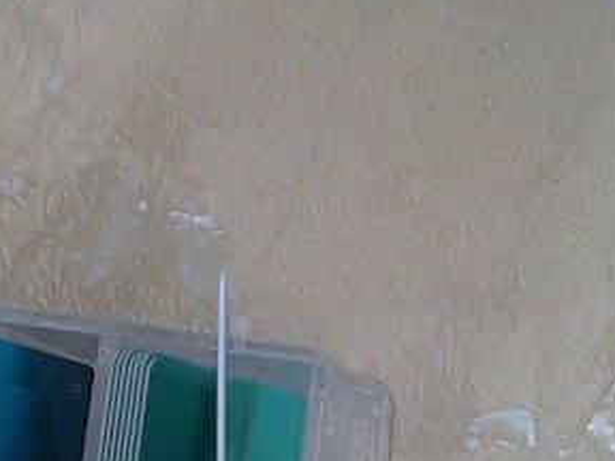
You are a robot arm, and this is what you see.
[request] Depth reading at the spot at pixel 472,99?
A) 19.5 centimetres B) 38.3 centimetres C) 147.0 centimetres D) 75.0 centimetres
[reply] A
[request] Need to know if the spot at pixel 445,252 is further from the camera than the spot at pixel 257,408.
A) Yes B) No
[reply] A
[request] Depth to the spot at pixel 159,208, please.
A) 9.3 centimetres B) 4.7 centimetres C) 2.4 centimetres D) 18.4 centimetres
[reply] D
[request] Give the depth of the spot at pixel 592,37 relative to the camera.
A) 38.0 centimetres B) 71.7 centimetres C) 135.4 centimetres D) 20.2 centimetres
[reply] D
